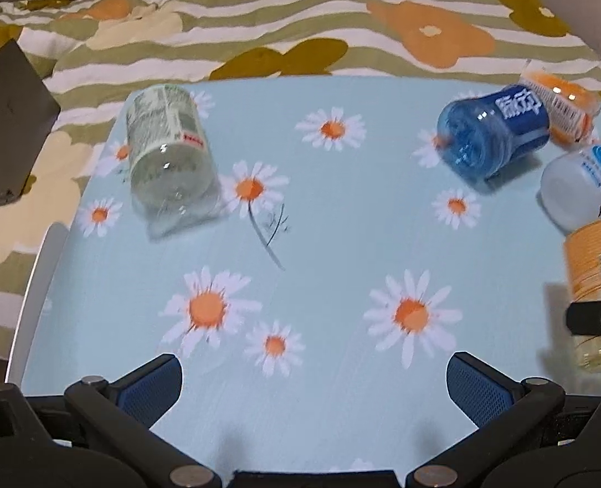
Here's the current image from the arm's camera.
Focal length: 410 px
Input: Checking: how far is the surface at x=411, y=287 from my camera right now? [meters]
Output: 0.268 m
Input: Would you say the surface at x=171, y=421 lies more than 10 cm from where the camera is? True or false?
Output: true
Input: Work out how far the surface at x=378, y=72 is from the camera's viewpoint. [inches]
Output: 25.6 in
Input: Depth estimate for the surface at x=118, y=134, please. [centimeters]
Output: 36.1 cm
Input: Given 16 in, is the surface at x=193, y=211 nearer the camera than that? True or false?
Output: true
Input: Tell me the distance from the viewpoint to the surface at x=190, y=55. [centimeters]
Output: 78.0 cm
